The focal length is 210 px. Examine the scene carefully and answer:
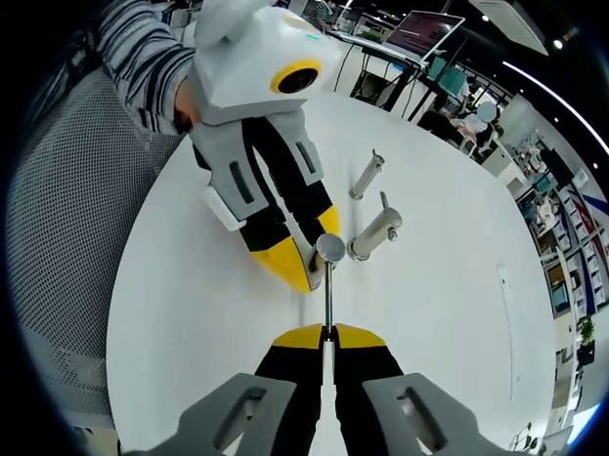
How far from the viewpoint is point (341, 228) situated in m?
0.219

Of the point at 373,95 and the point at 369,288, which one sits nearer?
the point at 369,288

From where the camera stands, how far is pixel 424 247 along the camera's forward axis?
0.780ft

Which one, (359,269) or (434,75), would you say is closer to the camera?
(359,269)

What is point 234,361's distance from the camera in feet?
0.417

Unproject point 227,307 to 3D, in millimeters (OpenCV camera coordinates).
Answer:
(-63, 63, 149)

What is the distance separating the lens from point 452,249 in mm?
252

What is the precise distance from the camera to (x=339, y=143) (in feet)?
1.013

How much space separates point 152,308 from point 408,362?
241 millimetres

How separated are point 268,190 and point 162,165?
215 mm

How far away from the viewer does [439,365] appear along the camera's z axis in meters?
0.154

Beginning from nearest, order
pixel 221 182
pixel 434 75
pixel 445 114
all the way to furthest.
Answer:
pixel 221 182 → pixel 434 75 → pixel 445 114

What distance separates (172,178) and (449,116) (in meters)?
2.483

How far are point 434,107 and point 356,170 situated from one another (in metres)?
2.262

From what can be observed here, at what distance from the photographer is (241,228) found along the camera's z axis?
11.7cm

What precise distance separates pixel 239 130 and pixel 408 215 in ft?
0.787

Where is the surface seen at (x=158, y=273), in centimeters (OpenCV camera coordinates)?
(-12.8, 3.9, 14.5)

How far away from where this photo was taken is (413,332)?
0.172 m

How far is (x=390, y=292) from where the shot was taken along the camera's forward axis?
0.191 metres

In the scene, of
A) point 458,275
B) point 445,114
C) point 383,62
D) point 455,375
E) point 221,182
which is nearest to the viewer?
point 221,182

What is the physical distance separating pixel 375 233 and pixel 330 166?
13.7 cm

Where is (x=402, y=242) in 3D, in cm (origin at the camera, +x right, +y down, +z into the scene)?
(11.8, 1.7, 23.1)

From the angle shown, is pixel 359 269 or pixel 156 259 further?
pixel 359 269
